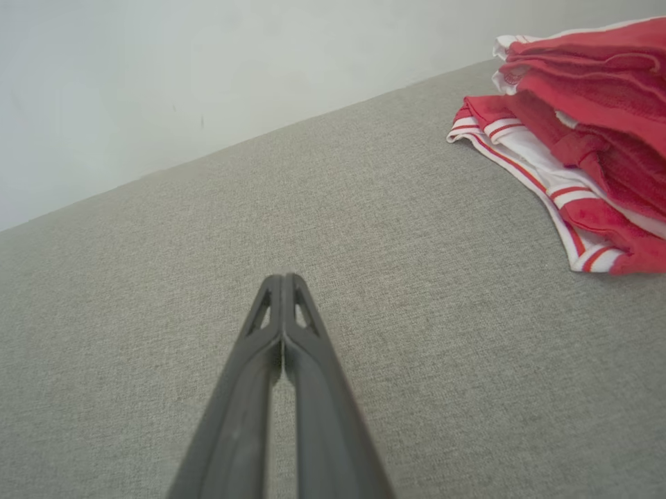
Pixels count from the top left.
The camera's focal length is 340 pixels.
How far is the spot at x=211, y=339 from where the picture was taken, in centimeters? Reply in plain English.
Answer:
The distance from the camera to the spot at x=211, y=339 is 18.7 centimeters.
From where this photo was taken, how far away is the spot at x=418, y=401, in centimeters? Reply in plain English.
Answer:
The camera depth at the spot at x=418, y=401 is 14.7 centimeters.
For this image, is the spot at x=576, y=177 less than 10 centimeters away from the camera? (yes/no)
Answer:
no
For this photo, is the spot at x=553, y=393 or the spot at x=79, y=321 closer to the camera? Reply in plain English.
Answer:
From the camera's viewpoint, the closer of the spot at x=553, y=393 and the spot at x=79, y=321 is the spot at x=553, y=393.
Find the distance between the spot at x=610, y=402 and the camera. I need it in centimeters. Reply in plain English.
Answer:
Judging by eye, the spot at x=610, y=402 is 13.6 centimeters from the camera.
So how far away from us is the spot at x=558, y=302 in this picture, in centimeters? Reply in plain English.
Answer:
In this image, the depth of the spot at x=558, y=302 is roughly 16.7 centimeters.
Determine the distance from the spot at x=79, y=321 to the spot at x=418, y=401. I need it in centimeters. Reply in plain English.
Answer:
As the crow flies, the spot at x=79, y=321 to the spot at x=418, y=401 is 23.0 centimeters.
